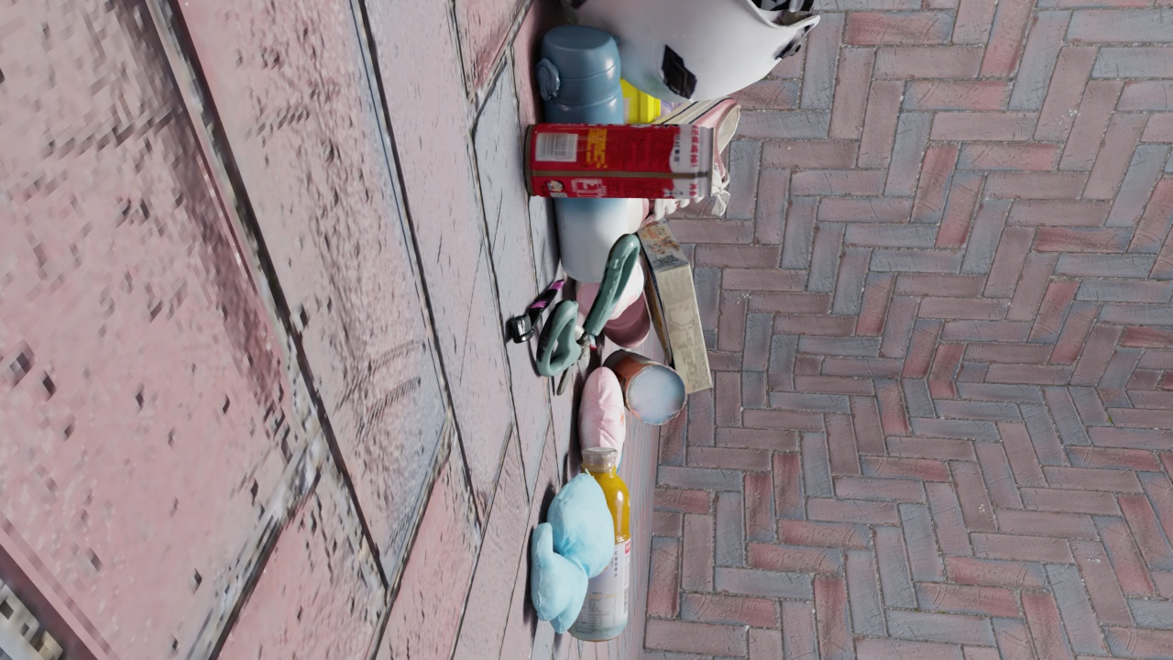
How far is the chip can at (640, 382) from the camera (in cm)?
103.6
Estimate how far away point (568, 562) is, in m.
0.72
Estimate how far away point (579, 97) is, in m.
0.65
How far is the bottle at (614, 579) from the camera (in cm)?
85.5
